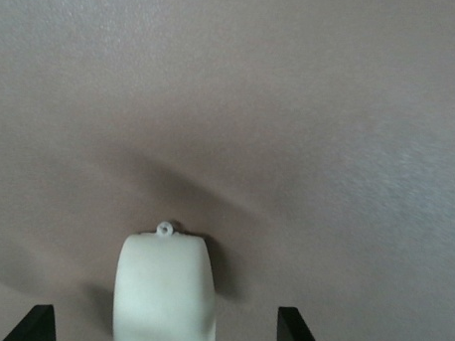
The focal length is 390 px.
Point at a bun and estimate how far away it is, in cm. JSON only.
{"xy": [164, 311], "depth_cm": 13.3}
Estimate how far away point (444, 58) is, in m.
0.138
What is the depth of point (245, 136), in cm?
14.7
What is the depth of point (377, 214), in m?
0.154
